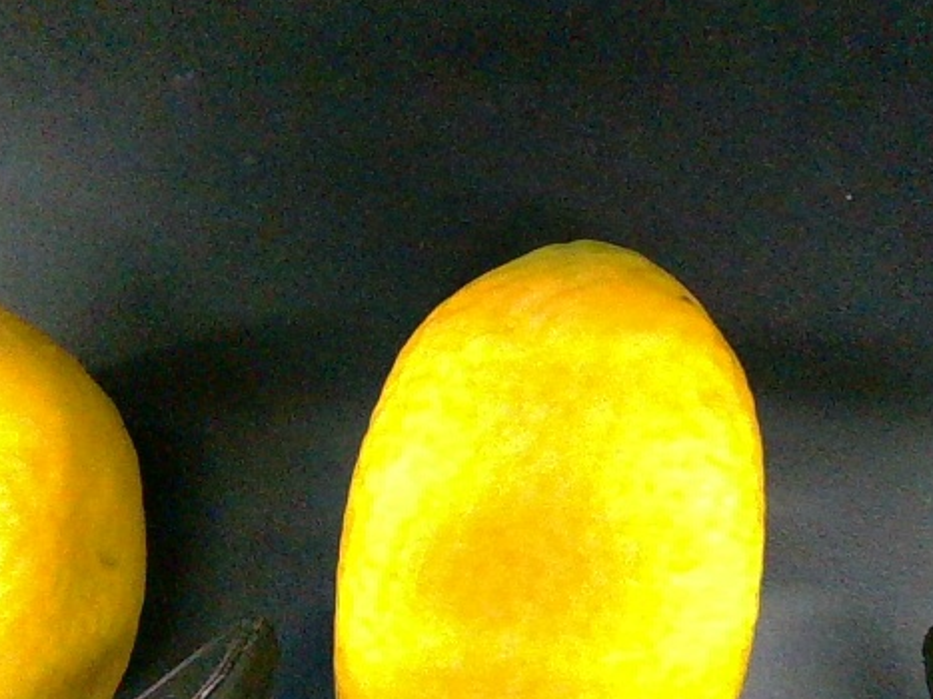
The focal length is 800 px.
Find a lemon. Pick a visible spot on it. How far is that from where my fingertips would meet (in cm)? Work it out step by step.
Where the fingertips would meet: at (592, 645), depth ≈ 10.0 cm
Lemon: at (550, 558), depth ≈ 8.0 cm
Forward = object depth − fingertip depth = 8.0 − 10.0 = -2.0 cm
Right of the fingertips ≈ -0.6 cm
Down from the fingertips ≈ -1.3 cm
Distance = √(forward² + right² + down²) = √((-2.0)² + (-0.6)² + (-1.3)²) = 2.5 cm
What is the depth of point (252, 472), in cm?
13.3
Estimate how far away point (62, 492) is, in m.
0.099
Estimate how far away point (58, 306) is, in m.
0.135
